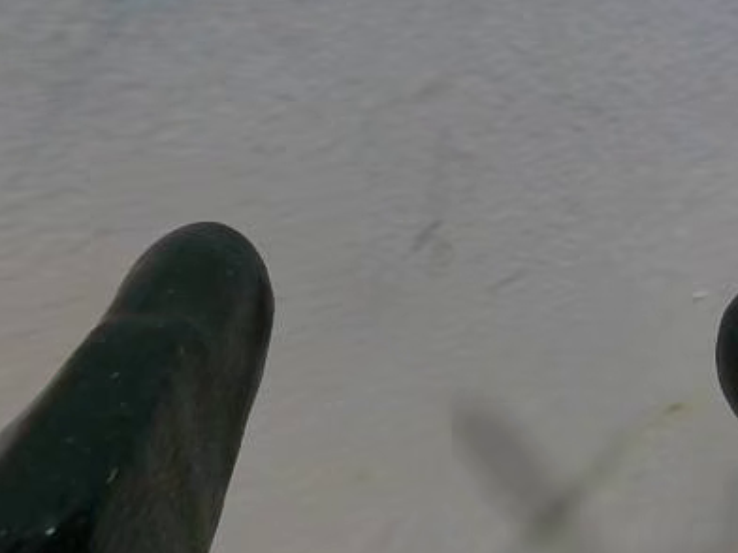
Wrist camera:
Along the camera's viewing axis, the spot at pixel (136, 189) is 5.3 inches out.
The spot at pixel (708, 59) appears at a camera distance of 6.1 inches.
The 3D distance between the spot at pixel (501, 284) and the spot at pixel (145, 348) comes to 4.6 inches.
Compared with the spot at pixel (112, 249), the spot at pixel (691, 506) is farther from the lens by 5.2 inches.
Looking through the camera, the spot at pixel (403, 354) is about 7.2 inches away.
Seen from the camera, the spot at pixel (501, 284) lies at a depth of 7.1 inches.
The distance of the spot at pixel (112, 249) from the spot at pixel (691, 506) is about 9.1 inches.
